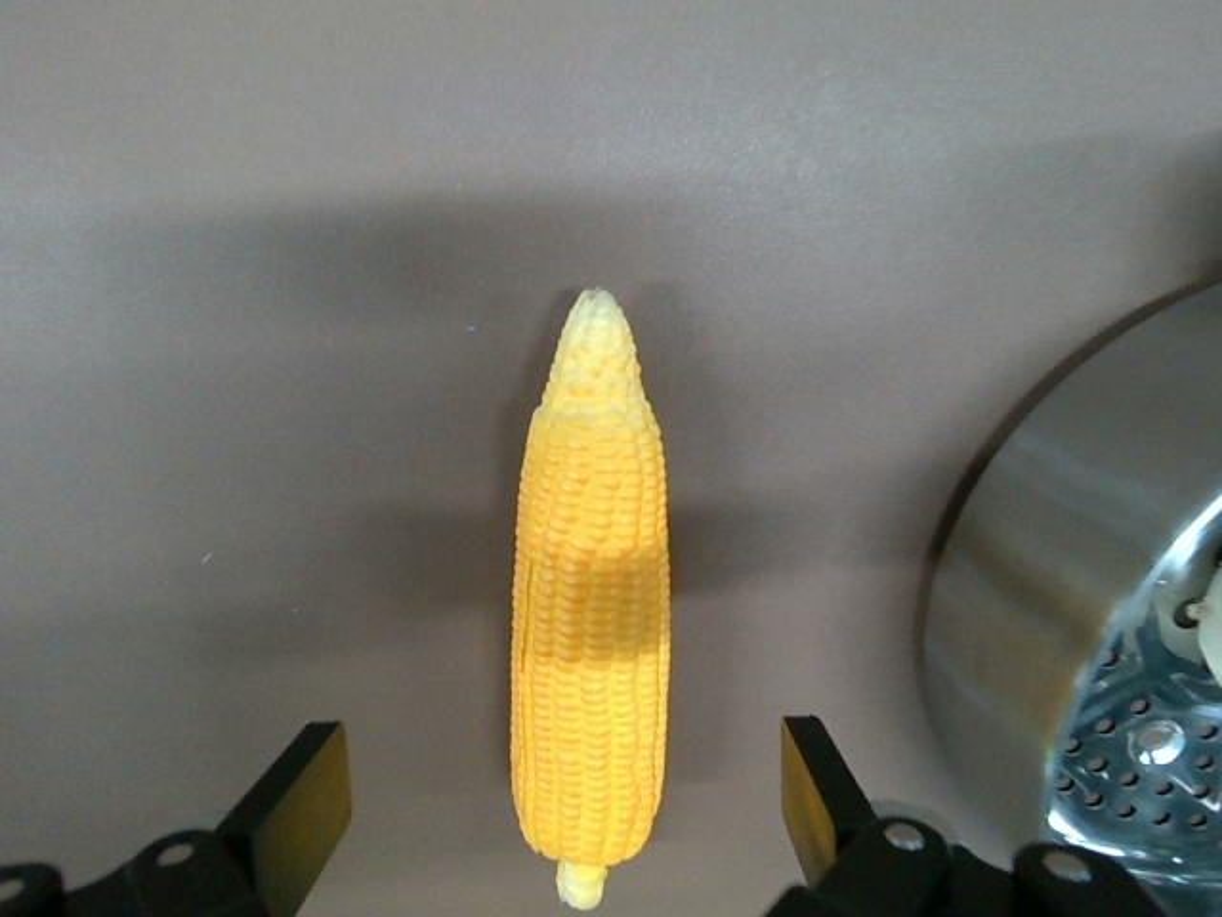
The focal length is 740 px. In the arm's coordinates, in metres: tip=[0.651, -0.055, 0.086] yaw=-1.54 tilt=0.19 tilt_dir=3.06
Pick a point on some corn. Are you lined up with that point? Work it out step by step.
Corn: pixel (592, 574)
Going straight down, the gripper lands at: (578, 627)
Offset right in the picture: about 0.004 m
Offset up in the picture: about 0.016 m
Picture right, in the arm's axes = (cos(yaw), sin(yaw)) = (cos(-1.54), sin(-1.54)) = (0.031, -1.000)
Picture up, in the arm's axes = (-sin(yaw), cos(yaw)) = (1.000, 0.031)
Move = offset right * picture right + offset up * picture up = 0.004 * (0.031, -1.000) + 0.016 * (1.000, 0.031) = (0.016, -0.004) m
Goal = tip + move = (0.651, -0.055) + (0.016, -0.004) = (0.667, -0.059) m
Distance to move = sqrt(0.016^2 + (-0.004)^2) = 0.016 m
Lined up (within 0.02 m)? 0.016 < 0.02, so yes
